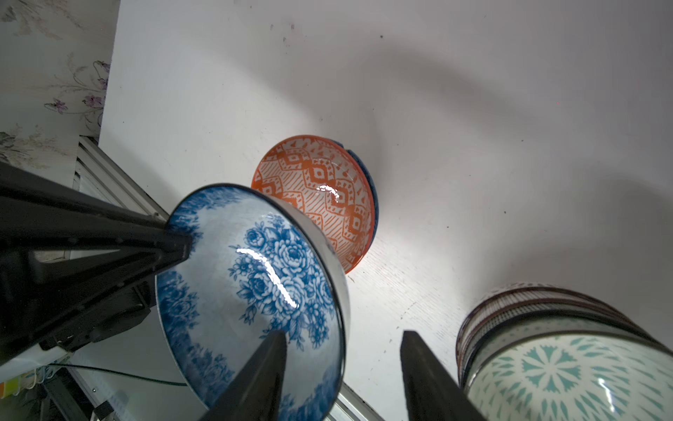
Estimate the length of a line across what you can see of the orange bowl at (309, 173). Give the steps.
True span ~ 10.8 cm
Opposite edges: (275, 145), (374, 235)
Span in pixels = sqrt((374 - 275)**2 + (235 - 145)**2) = 134 px
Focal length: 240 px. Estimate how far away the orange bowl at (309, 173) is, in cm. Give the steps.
Distance = focal length * true span / span in pixels = 240 * 10.8 / 134 = 19.3 cm
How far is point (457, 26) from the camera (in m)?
0.20
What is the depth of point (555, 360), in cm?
16.3
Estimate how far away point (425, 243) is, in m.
0.24
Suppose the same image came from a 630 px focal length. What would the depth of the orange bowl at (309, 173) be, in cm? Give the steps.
Distance = focal length * true span / span in pixels = 630 * 10.8 / 134 = 50.8 cm
